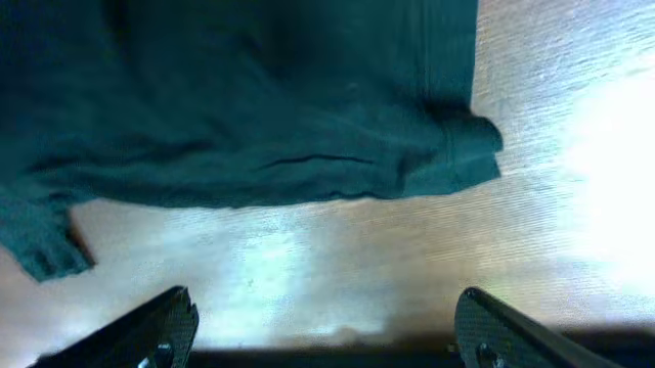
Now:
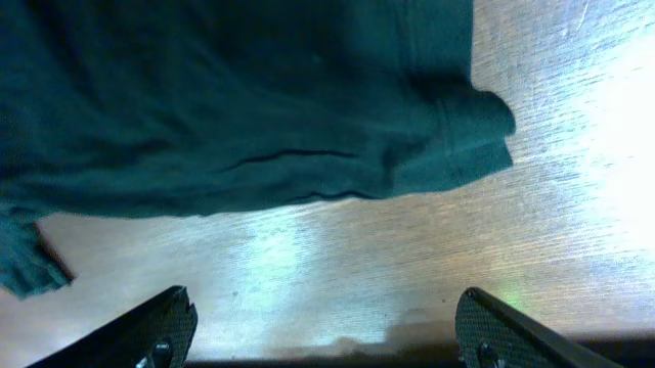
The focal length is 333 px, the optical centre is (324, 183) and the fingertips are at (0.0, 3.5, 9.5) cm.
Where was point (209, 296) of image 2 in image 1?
[224, 285]
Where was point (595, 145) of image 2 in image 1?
[566, 164]
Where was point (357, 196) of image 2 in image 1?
[372, 197]
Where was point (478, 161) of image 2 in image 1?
[473, 172]
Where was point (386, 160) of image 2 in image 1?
[400, 168]
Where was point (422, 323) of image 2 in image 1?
[417, 314]
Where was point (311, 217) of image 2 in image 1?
[329, 213]
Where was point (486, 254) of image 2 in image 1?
[476, 251]
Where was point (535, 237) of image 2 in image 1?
[517, 238]
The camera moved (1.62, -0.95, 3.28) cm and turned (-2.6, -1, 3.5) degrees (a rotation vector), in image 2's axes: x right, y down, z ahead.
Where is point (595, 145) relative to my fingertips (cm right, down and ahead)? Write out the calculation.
Same point in image 1: (566, 164)
Lens distortion: small
Corrected for the turn = (566, 164) rotated by (2.6, 1, -3.5) degrees = (574, 133)
Parallax in x = 574 - 595 = -21 px
Pixels from centre = 574 - 324 = 250 px
Depth = (focal length * move right - pixels from centre * move ahead) / parallax = (333 * 1.62 - 250 * 3.28) / (-21) = (539.46 - 820) / (-21) = -280.54 / (-21) = 13.4 cm
Right of the camera = (x - centre x) * depth / focal length = (595 - 324) * 13.4 / 333 = 10.9 cm
Down from the camera = (y - centre y) * depth / focal length = (145 - 183) * 13.4 / 333 = -1.5 cm
From the fingertips = (right, down, depth) - fingertips = (10.9, -1.5, 13.4) - (0.0, 3.5, 9.5) = (10.9, -5.0, 3.9) cm
Is that point where the fingertips would close? no
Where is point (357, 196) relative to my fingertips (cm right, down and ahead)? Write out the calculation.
Same point in image 1: (372, 197)
Lens distortion: small
Corrected for the turn = (372, 197) rotated by (2.6, 1, -3.5) degrees = (378, 179)
Parallax in x = 378 - 357 = 21 px
Pixels from centre = 378 - 324 = 54 px
Depth = (focal length * move right - pixels from centre * move ahead) / parallax = (333 * 1.62 - 54 * 3.28) / 21 = (539.46 - 177.12) / 21 = 362.34 / 21 = 17.3 cm
Right of the camera = (x - centre x) * depth / focal length = (357 - 324) * 17.3 / 333 = 1.7 cm
Down from the camera = (y - centre y) * depth / focal length = (196 - 183) * 17.3 / 333 = 0.7 cm
From the fingertips = (right, down, depth) - fingertips = (1.7, 0.7, 17.3) - (0.0, 3.5, 9.5) = (1.7, -2.8, 7.8) cm
Is that point where the fingertips would close? no
